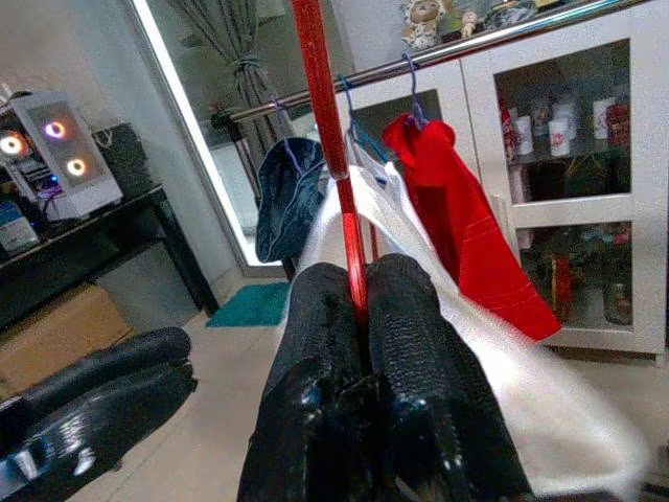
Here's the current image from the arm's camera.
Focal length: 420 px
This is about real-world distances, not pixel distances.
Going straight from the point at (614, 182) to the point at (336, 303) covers 101.5 cm.
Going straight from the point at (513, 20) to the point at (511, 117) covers 29.5 cm.
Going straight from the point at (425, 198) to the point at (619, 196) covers 58.0 cm.
